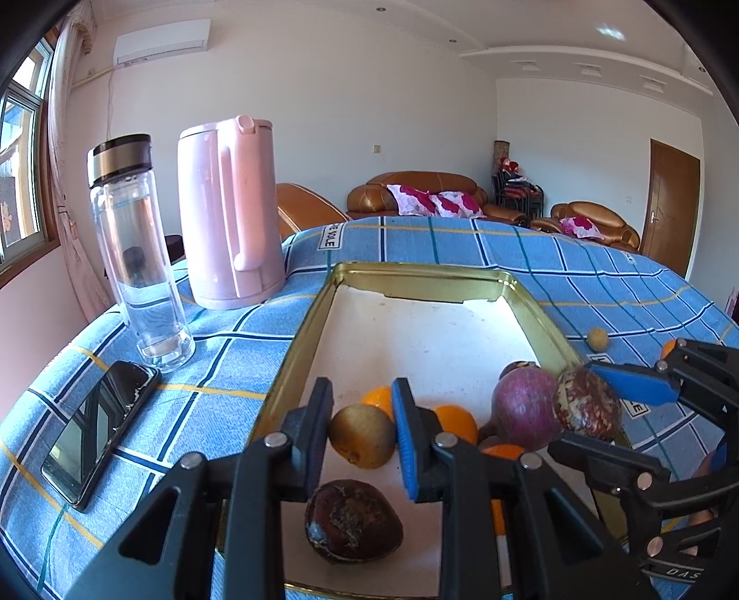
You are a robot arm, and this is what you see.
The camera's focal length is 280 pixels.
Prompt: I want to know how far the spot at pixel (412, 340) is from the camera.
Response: 0.250 m.

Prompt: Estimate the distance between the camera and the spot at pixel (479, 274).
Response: 0.289 m.

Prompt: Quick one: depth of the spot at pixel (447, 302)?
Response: 0.310 m.

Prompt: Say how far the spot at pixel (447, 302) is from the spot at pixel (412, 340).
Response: 0.088 m.

